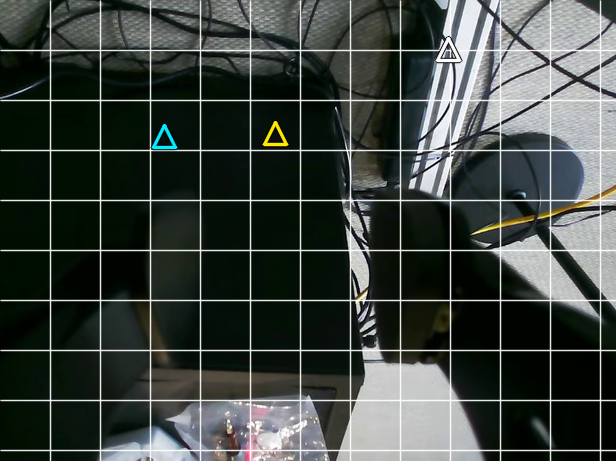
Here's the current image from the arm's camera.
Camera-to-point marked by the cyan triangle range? Approximately 18.3 inches.
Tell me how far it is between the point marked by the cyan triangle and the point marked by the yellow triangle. Somewhere around 5.0 inches.
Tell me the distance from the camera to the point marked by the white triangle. Somewhere near 21.8 inches.
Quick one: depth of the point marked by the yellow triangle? Depth: 19.1 inches.
